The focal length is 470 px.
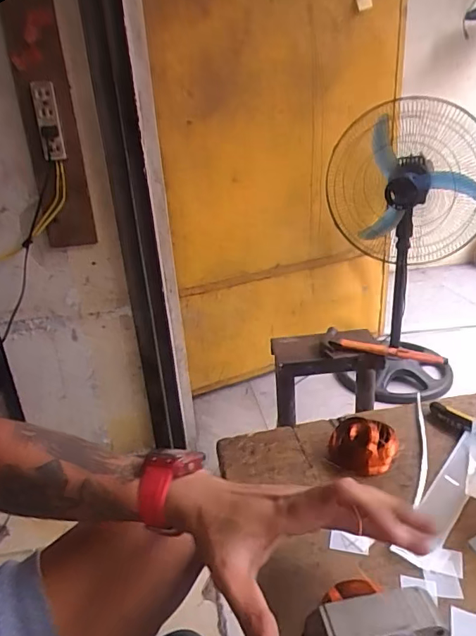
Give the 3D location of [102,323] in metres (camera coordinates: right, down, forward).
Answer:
(-0.317, 0.012, 1.110)

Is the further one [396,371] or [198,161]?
[396,371]

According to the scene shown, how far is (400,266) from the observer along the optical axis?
162.5 cm

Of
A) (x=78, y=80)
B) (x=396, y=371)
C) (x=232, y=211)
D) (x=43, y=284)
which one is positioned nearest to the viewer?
(x=78, y=80)

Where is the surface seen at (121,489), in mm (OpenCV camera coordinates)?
(-96, 141, 390)

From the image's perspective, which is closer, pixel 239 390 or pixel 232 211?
pixel 232 211

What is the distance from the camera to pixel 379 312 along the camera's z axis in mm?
2013

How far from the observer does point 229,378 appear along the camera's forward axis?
6.136 feet

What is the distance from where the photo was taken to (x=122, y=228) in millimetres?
1049

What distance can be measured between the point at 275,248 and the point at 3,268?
1002 mm

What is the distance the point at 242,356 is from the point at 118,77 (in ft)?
3.735

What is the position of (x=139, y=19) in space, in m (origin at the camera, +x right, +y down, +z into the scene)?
(-0.202, -0.612, 0.974)

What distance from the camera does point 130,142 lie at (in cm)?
97.3

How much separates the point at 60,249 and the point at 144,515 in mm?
781

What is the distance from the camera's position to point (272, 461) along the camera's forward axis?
0.512m

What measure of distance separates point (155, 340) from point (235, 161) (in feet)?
2.420

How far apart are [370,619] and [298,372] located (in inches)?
34.33

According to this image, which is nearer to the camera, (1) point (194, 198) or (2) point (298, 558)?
(2) point (298, 558)

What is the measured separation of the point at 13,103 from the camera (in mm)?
899

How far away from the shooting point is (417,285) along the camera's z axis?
102.20 inches

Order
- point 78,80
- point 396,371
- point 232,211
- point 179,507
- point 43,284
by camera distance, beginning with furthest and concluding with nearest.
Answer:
point 396,371 > point 232,211 > point 43,284 > point 78,80 > point 179,507

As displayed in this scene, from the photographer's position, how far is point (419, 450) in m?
0.515

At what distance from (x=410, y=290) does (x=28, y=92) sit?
208.8 centimetres
